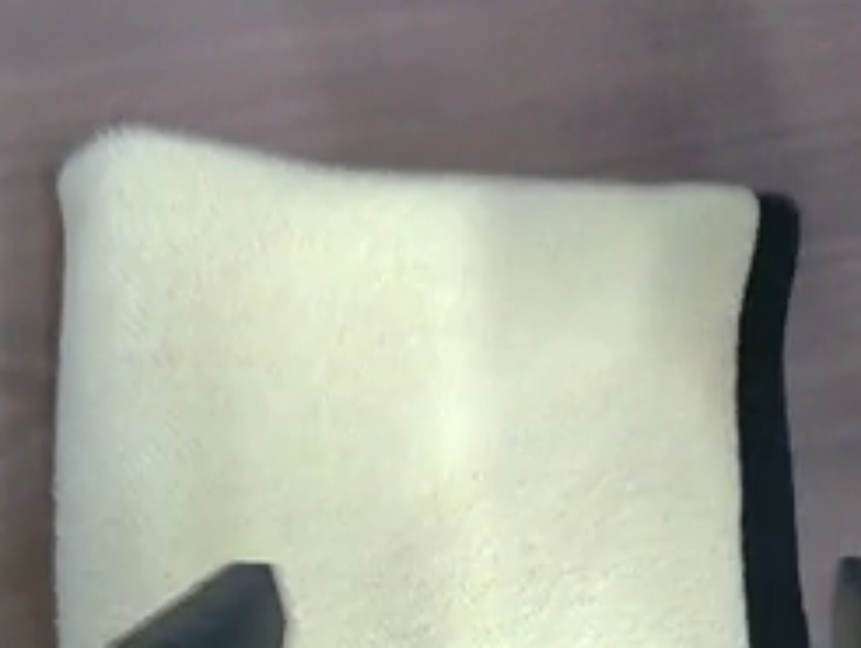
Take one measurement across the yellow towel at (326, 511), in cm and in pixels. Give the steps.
Real size ≈ 13.1 cm
Edges: (57, 510), (739, 515)
Apparent size = √((739 - 57)² + (515 - 510)²) = 682 px
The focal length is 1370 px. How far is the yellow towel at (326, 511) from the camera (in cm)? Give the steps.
Distance from the camera = focal length × real size / apparent size = 1370 × 13.1 / 682 = 26.3 cm
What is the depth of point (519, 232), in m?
0.268
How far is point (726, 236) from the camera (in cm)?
28.4
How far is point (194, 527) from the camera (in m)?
0.237
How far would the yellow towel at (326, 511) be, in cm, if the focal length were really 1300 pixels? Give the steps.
Distance from the camera = focal length × real size / apparent size = 1300 × 13.1 / 682 = 25.0 cm
